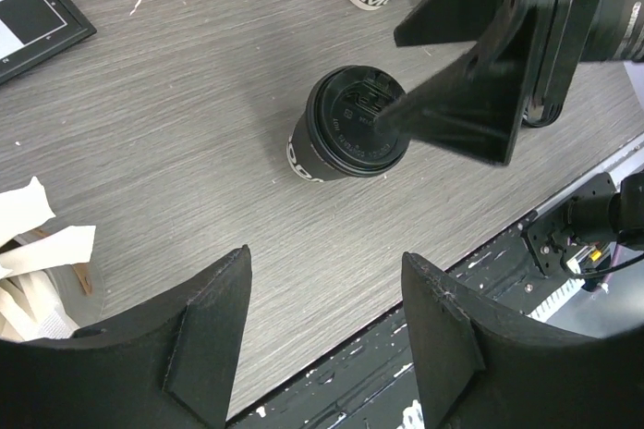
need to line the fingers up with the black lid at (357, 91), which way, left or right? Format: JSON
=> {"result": "right"}
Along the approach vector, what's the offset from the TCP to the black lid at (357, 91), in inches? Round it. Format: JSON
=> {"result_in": 7}
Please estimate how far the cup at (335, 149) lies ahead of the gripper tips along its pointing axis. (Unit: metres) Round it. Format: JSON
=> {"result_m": 0.14}
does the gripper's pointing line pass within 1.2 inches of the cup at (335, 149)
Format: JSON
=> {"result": false}
